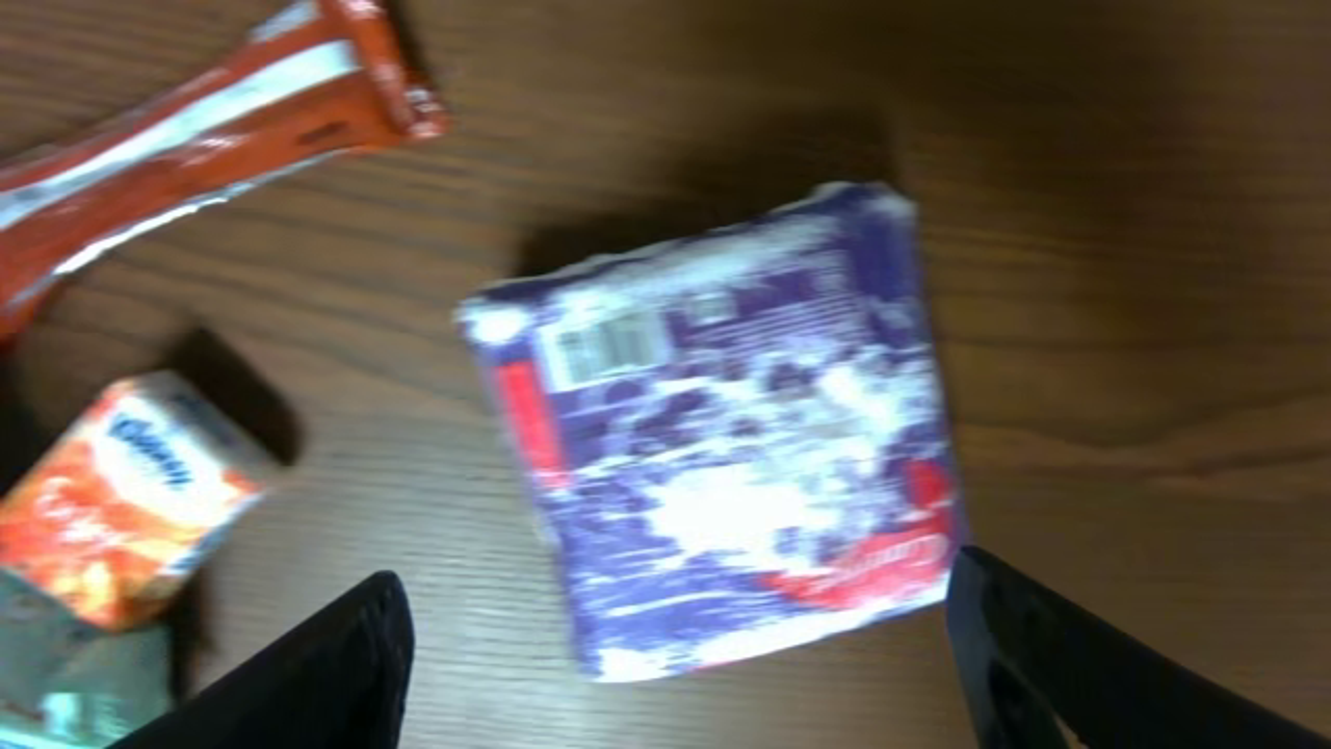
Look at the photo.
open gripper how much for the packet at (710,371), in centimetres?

Approx. 11.9 centimetres

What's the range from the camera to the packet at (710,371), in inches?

Approx. 7.3 inches

